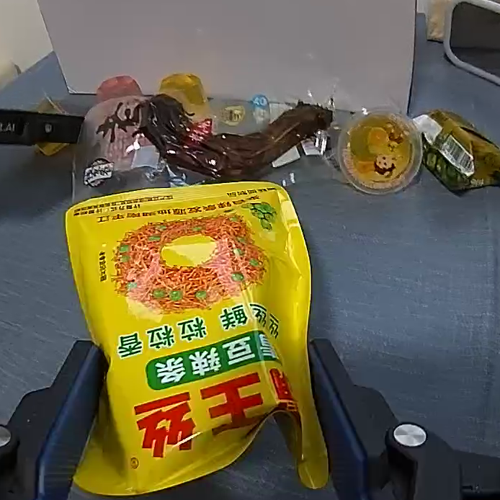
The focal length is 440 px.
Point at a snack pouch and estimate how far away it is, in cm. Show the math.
Position in the image: (192, 282)
Edge pixels: (96, 341), (306, 333)
Apparent span = √((306 − 96)² + (341 − 333)²) = 210 px
Physical span ≈ 5.8 cm
Distance = focal length × physical span ÷ apparent span = 440 × 5.8 ÷ 210 = 12.2 cm
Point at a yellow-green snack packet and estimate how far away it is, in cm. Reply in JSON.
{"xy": [460, 155], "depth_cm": 20.5}
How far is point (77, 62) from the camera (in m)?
0.342
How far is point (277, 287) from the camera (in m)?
0.128
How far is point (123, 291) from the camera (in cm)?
12.3
